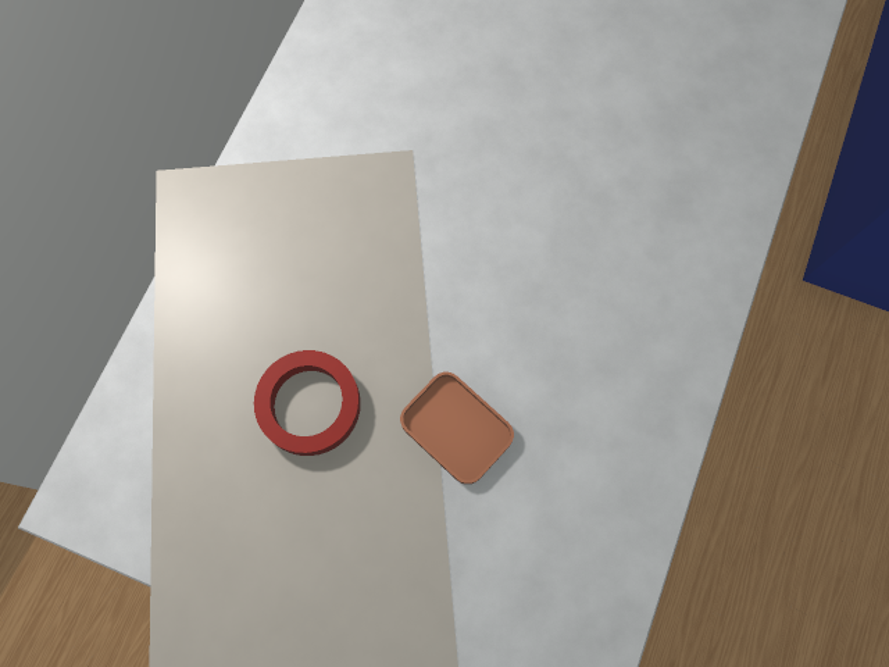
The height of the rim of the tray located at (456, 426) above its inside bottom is 1 cm.
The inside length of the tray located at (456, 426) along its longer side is 10 cm.
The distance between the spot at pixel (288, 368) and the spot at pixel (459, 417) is 19 cm.
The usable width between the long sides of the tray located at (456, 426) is 7 cm.
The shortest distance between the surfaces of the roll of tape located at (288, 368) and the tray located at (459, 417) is 4 cm.
